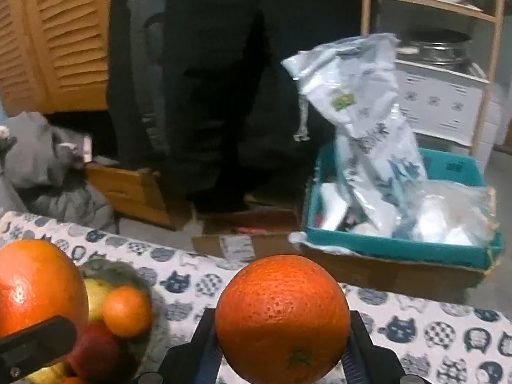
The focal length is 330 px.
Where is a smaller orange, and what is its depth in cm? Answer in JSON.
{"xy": [128, 314], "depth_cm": 34.4}
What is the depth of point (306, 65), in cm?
45.9
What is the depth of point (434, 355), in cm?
35.2
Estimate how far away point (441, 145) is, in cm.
68.0
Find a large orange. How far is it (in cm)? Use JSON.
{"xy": [283, 316], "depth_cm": 9.0}
